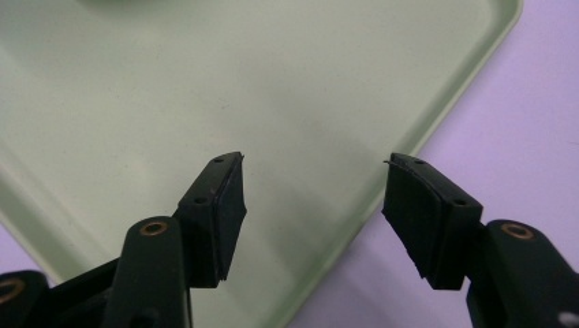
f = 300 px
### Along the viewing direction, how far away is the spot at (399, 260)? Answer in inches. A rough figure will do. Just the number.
5

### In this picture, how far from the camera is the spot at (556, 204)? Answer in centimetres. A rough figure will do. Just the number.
14

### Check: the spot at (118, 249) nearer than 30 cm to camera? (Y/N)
Y

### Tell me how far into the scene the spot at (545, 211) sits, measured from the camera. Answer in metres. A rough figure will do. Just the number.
0.14

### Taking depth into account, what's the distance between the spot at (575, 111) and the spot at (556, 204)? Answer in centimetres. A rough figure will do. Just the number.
6

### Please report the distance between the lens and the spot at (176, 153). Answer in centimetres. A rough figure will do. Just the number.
14

